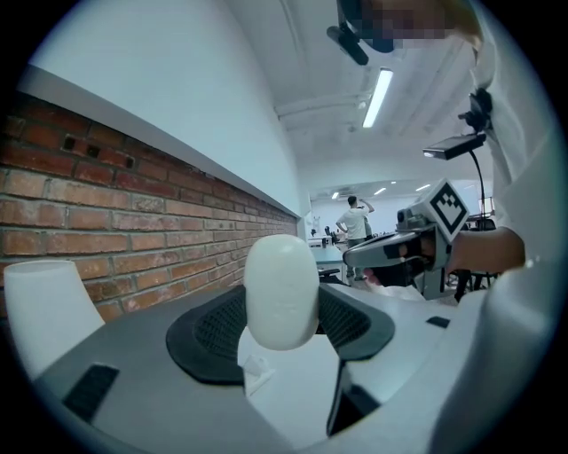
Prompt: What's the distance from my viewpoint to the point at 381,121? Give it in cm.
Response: 224.7

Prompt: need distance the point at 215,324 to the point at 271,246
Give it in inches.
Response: 2.3

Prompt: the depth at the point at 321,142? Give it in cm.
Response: 299.4

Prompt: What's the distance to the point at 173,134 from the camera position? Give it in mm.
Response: 259

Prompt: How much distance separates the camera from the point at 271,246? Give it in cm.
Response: 9.3

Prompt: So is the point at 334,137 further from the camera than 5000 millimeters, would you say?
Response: No

